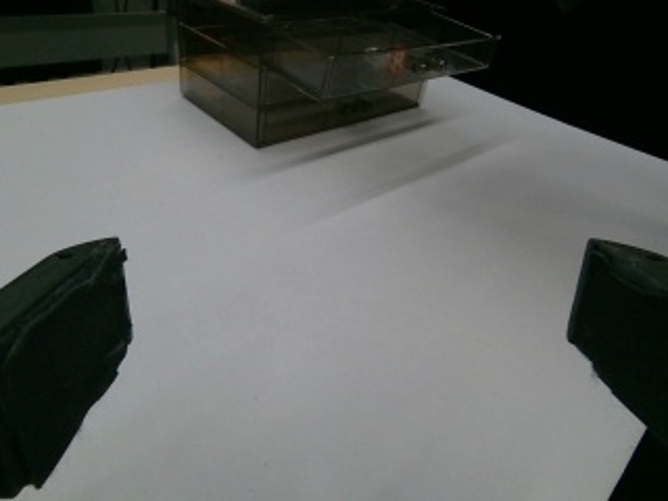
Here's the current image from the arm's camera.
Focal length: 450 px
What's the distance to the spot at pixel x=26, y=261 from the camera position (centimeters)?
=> around 24.7 cm
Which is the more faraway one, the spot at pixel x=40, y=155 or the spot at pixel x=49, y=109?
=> the spot at pixel x=49, y=109
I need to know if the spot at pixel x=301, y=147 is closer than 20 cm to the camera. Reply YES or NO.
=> NO
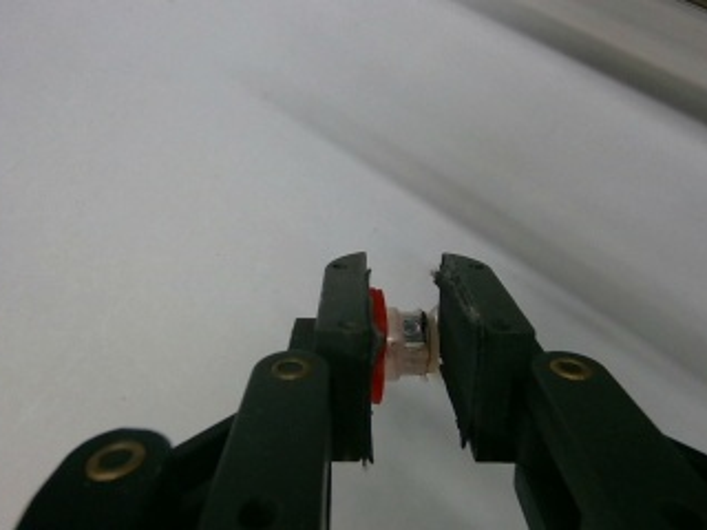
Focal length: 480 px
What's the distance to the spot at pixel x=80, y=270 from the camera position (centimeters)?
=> around 16.9 cm
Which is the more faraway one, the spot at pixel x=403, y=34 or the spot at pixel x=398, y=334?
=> the spot at pixel x=403, y=34
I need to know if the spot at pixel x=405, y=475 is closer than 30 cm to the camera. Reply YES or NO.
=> YES
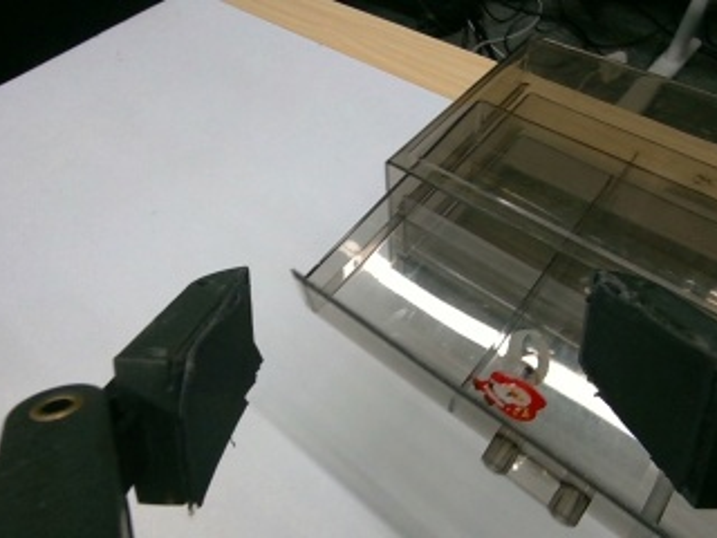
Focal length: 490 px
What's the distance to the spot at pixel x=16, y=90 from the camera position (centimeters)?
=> around 45.9 cm
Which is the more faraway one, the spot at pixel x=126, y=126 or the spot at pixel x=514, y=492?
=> the spot at pixel x=126, y=126
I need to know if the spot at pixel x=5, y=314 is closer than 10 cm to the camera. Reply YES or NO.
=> NO
